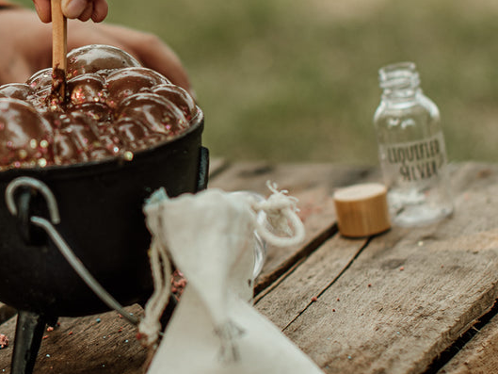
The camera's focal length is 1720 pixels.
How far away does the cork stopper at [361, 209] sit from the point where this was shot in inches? ~36.1 inches
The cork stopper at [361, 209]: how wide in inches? ~1.2 inches
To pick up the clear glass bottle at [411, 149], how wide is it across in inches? ~1.4 inches
